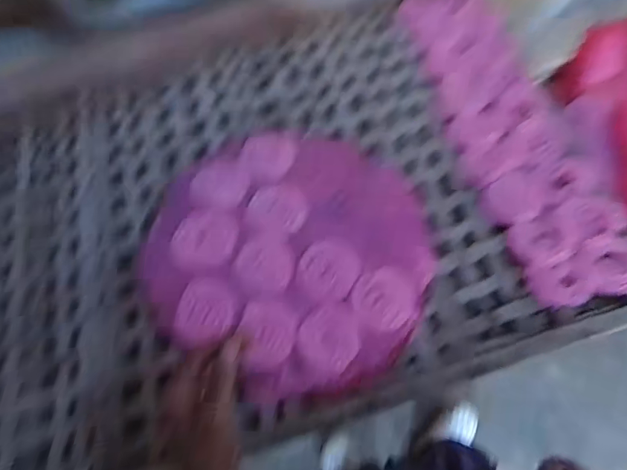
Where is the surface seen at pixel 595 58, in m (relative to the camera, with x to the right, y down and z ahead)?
(0.638, -0.398, 1.007)

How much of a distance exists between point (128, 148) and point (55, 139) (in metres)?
0.135

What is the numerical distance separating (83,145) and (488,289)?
0.632 m

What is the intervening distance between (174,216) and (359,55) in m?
0.393

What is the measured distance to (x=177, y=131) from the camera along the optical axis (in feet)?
2.242

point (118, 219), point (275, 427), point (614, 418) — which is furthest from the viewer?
point (614, 418)

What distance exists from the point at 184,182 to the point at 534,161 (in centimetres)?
47.9

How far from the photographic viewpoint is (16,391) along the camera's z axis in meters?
0.558

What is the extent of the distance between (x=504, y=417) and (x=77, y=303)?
125.4cm

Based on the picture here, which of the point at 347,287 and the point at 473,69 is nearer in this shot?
the point at 347,287

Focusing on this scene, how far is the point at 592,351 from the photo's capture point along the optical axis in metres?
1.353

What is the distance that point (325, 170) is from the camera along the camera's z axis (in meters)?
0.606

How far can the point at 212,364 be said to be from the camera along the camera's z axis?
1.297 feet

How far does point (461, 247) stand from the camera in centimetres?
59.4

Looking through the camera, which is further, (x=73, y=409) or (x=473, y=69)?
(x=473, y=69)

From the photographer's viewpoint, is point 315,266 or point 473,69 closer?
point 315,266

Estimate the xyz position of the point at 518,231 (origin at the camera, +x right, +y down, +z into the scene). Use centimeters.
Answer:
(26.4, -0.4, 57.5)

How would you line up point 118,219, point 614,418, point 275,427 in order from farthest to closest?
point 614,418, point 118,219, point 275,427

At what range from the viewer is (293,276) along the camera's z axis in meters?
0.553

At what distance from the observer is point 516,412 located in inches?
53.21

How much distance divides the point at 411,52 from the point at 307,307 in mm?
446

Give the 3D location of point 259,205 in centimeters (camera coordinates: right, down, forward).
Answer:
(-7.1, -3.9, 58.8)

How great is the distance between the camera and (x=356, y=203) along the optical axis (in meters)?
0.582
